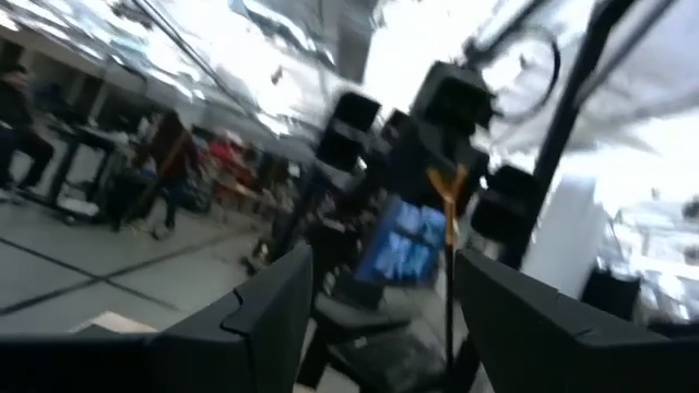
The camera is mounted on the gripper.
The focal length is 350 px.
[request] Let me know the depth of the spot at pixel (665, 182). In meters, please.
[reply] 3.33 metres.
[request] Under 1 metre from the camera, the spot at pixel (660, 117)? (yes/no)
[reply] No.
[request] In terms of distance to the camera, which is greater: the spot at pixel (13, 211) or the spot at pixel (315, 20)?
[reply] The spot at pixel (315, 20).
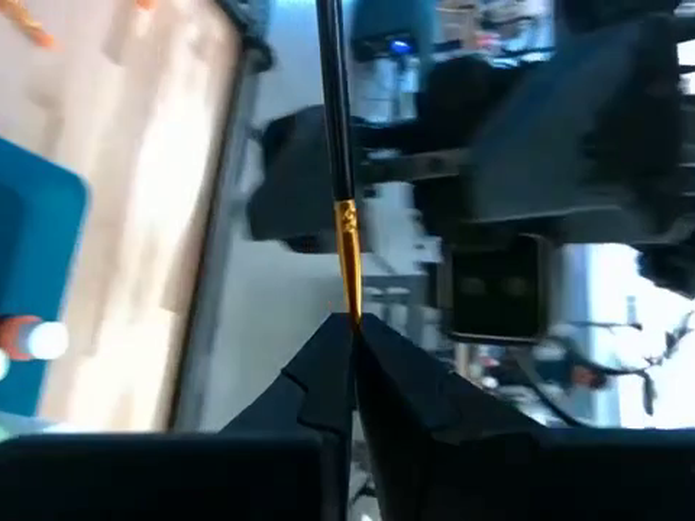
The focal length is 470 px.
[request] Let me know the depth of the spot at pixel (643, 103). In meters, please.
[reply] 0.12 metres.
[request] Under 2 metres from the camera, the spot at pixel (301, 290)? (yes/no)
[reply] No.
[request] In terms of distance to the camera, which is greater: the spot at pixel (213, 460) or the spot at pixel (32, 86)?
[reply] The spot at pixel (32, 86).
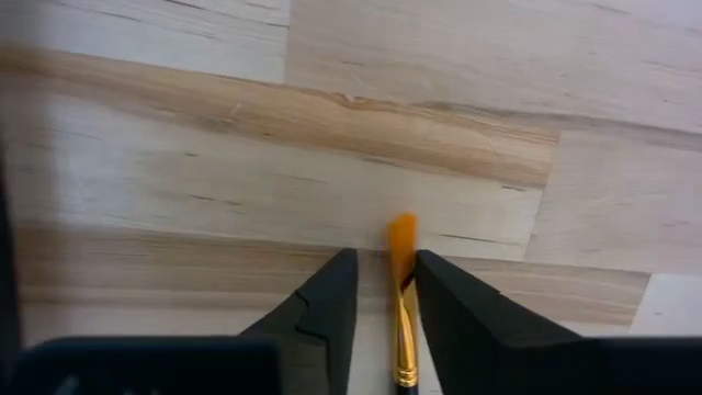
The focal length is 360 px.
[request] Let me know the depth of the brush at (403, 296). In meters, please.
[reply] 0.11 metres.
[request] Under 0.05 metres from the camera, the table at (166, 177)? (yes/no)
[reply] No.
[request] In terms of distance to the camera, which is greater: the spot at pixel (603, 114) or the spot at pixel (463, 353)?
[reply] The spot at pixel (603, 114).
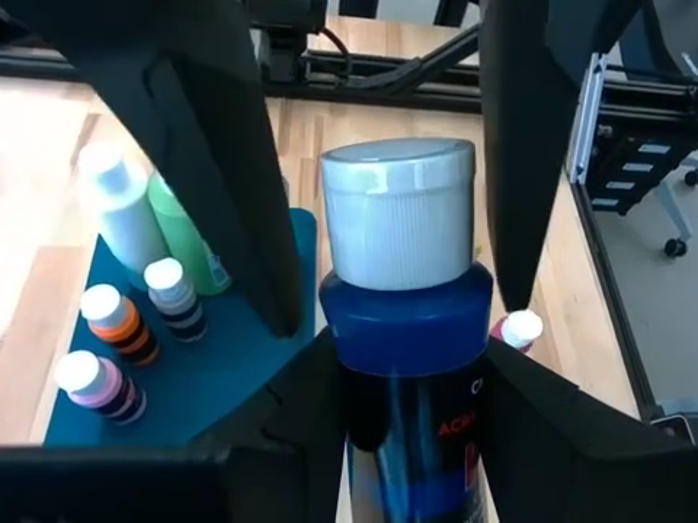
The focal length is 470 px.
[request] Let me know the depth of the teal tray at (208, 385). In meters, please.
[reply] 0.42 metres.
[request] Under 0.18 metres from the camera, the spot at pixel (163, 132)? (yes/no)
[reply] Yes.
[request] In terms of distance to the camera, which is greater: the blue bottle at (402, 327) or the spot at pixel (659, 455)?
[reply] The blue bottle at (402, 327).
